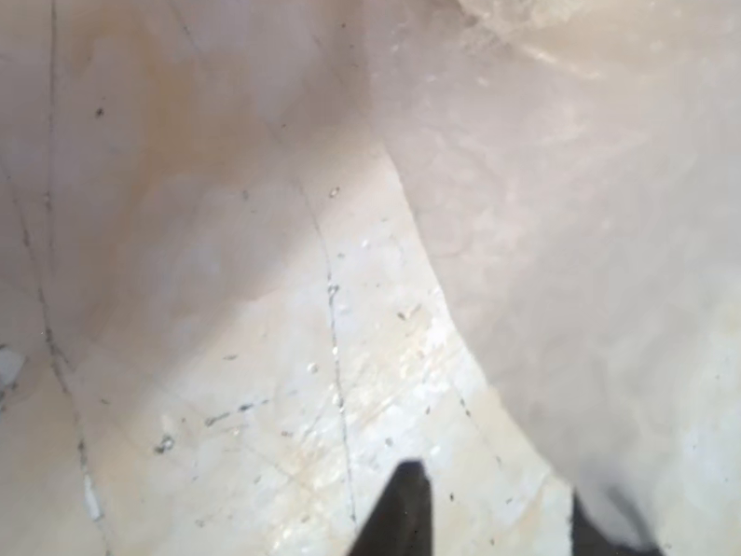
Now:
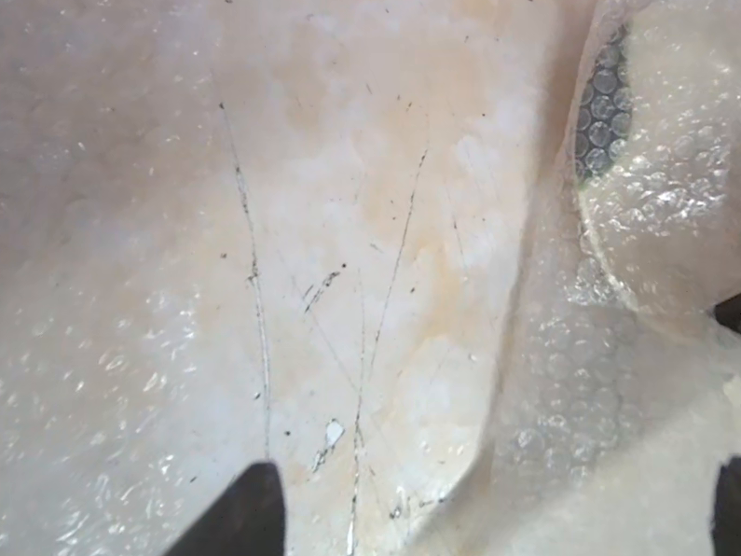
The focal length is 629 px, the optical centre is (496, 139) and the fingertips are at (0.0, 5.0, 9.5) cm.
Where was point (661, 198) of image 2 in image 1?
out of view
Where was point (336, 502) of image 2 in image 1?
[54, 455]
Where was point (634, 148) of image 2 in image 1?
out of view
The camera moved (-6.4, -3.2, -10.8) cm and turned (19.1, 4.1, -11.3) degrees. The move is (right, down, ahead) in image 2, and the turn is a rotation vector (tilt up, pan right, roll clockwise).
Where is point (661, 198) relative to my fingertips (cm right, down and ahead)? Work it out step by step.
Same point in image 1: out of view, so can't triangulate
Depth by eye ≈ 28.7 cm
Right of the camera ≈ 7.5 cm
Down from the camera ≈ 2.5 cm
Offset = (right, down, depth) − fingertips = (7.5, 2.5, 28.7) − (0.0, 5.0, 9.5) = (7.5, -2.5, 19.2) cm
Between the fingers? no
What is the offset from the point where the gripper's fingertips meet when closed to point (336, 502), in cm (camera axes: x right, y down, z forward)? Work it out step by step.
Same point in image 1: (54, 455)
Lens distortion: small
Without the rotation = (54, 455) rotated by (-19.1, -4.1, 11.3) degrees = (-242, 676)
Parallax in x = -242 − 336 = -578 px
Pixels from centre = -242 − 496 = -738 px
Depth = (focal length × move right − pixels from centre × move ahead) / parallax = (629 × (-6.4) − (-738) × (-10.8)) / (-578) = (-4025.6 − 7970.4) / (-578) = -11996 / (-578) = 20.8 cm
Right of the camera ≈ -5.3 cm
Down from the camera ≈ 11.2 cm
Offset = (right, down, depth) − fingertips = (-5.3, 11.2, 20.8) − (0.0, 5.0, 9.5) = (-5.3, 6.2, 11.3) cm
Between the fingers? no
